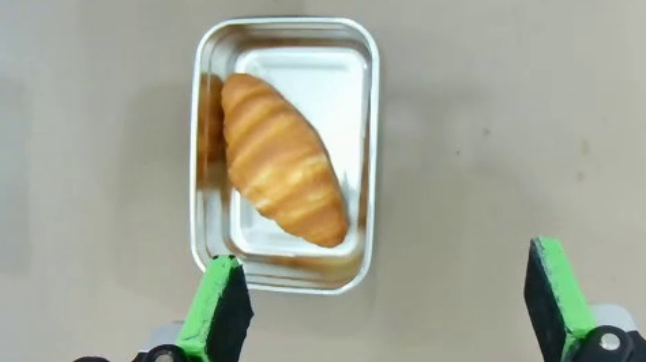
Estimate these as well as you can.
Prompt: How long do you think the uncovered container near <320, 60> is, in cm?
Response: 19.9 centimeters.

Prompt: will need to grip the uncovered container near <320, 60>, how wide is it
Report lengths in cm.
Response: 13.5 centimeters.

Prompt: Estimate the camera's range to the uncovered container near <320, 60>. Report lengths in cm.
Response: 37.3 centimeters.

